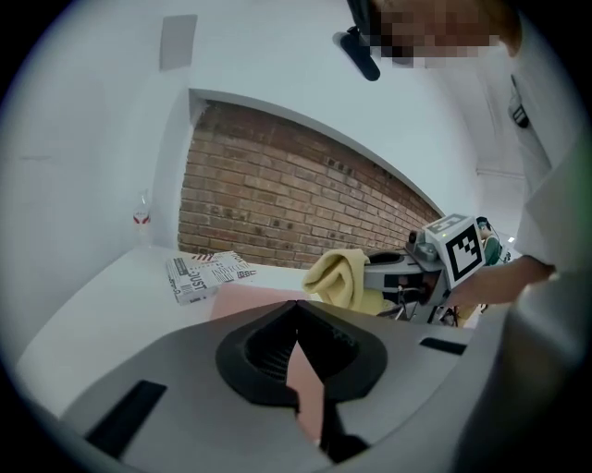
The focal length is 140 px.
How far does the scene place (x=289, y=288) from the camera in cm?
46.9

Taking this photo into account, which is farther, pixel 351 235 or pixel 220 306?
pixel 351 235

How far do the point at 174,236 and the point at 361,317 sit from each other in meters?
0.83

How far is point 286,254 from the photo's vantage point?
0.81 m

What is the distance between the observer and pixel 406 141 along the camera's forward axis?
63.1 centimetres

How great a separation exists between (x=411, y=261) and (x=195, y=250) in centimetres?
85.3

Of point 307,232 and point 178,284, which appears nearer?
point 178,284

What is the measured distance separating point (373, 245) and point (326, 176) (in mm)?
650

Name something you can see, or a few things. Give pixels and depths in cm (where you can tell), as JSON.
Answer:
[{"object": "small bottle", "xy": [141, 221]}, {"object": "brick wall", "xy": [296, 204], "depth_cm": 73.8}, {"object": "cloth", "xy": [338, 276], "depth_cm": 15.7}, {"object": "mat", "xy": [245, 298], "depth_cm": 29.4}]

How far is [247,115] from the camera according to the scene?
0.53 m

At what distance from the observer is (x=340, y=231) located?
869 mm

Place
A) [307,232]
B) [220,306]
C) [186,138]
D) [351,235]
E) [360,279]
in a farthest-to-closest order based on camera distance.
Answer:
[351,235] > [307,232] > [186,138] > [220,306] > [360,279]

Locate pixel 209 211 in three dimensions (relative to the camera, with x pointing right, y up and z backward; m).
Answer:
(-0.416, 0.120, -0.623)

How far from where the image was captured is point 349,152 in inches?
28.37

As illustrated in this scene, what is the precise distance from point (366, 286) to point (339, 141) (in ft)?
2.46

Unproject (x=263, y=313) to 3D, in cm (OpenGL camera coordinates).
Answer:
(-2.0, -5.1, -8.2)

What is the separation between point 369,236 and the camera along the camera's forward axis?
0.96 m

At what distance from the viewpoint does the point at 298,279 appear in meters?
0.54
